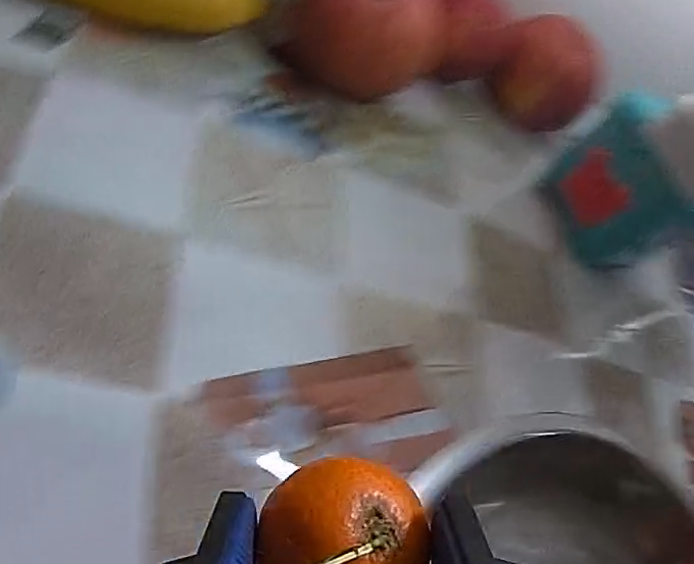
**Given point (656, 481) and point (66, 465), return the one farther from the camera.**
point (656, 481)

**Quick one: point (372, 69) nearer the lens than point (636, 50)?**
yes

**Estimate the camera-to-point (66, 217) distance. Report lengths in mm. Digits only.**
203

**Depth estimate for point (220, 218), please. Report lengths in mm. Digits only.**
235

